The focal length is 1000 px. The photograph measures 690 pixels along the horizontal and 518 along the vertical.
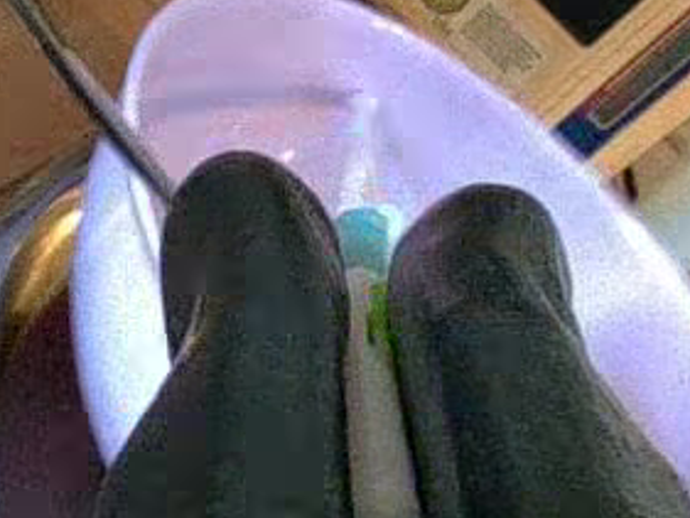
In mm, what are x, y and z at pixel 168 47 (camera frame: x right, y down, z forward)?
(-32, -37, 173)

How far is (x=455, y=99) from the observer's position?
0.236 metres

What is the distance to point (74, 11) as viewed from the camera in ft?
0.856

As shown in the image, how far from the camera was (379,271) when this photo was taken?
0.363 feet

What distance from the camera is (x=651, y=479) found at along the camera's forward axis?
65 millimetres

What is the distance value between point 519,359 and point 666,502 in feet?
0.044

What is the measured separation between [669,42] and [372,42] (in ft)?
0.587

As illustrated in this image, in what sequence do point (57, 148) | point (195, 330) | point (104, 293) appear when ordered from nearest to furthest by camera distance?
point (195, 330) < point (104, 293) < point (57, 148)

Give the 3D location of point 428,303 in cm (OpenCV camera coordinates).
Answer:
(0.7, 0.4, 8.3)

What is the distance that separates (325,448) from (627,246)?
7.44 inches

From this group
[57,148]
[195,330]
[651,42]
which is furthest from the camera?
[651,42]

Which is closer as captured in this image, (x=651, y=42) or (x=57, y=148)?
(x=57, y=148)

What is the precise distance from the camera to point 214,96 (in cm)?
19.5

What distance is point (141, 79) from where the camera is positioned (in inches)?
6.29

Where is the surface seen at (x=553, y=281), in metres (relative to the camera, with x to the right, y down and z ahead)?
(0.018, 0.002, 0.089)

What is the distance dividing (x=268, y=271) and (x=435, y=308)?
1.4cm

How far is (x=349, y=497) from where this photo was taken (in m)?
0.065

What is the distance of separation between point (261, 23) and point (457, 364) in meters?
0.142

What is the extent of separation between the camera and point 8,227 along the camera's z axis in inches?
7.34

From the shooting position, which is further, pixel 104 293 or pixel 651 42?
pixel 651 42

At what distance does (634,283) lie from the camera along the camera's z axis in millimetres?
240
